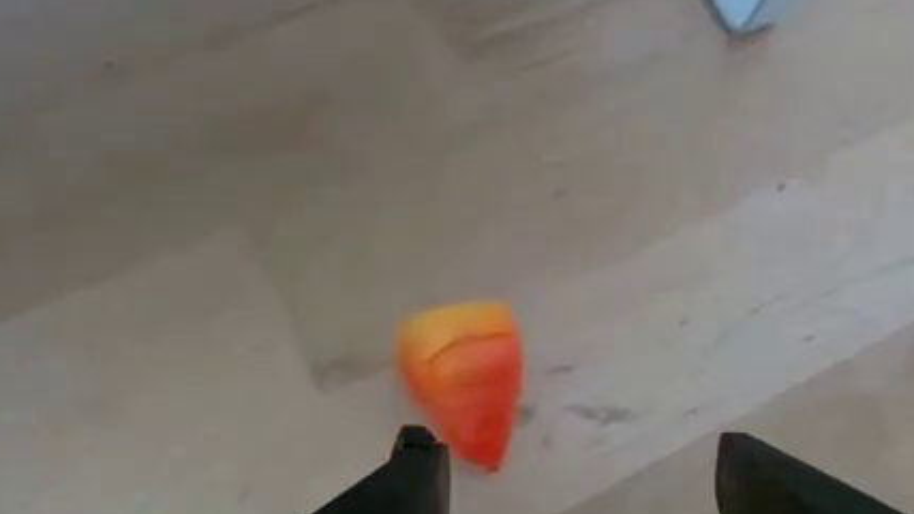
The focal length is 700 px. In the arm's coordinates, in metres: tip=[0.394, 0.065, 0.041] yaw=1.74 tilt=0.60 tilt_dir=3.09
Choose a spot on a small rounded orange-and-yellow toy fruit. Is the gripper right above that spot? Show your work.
Small rounded orange-and-yellow toy fruit: at (461, 363)
Going straight down, the gripper lands at: (531, 472)
Error right in the image ≈ -0.017 m
Error up in the image ≈ 0.020 m
Image right, in the arm's axes = (cos(yaw), sin(yaw)) = (cos(1.74), sin(1.74)) = (-0.168, 0.986)
Image up, in the arm's axes = (-sin(yaw), cos(yaw)) = (-0.986, -0.168)
Move = error right · image right + error up · image up = -0.017 · (-0.168, 0.986) + 0.020 · (-0.986, -0.168) = (-0.017, -0.020) m
Goal = tip + move = (0.394, 0.065) + (-0.017, -0.020) = (0.377, 0.045) m
Length of the move = √((-0.017)² + (-0.020)²) = 0.026 m
Lined up (within 0.02 m)? 0.026 ≥ 0.02, so no
